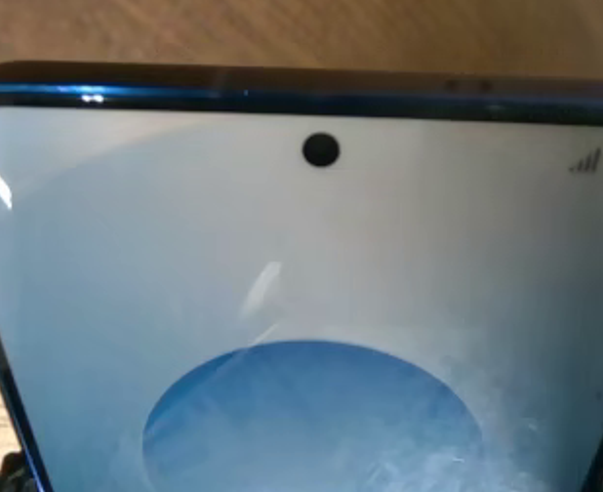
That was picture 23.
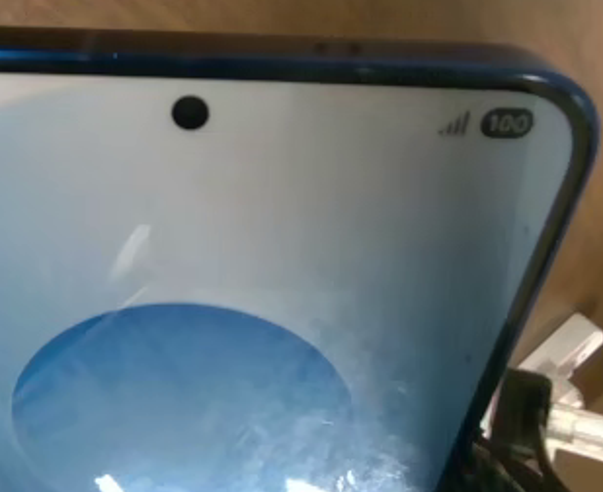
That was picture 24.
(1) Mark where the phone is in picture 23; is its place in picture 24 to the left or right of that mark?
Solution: left
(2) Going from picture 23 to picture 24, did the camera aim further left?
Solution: no
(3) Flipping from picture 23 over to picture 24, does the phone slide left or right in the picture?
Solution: left
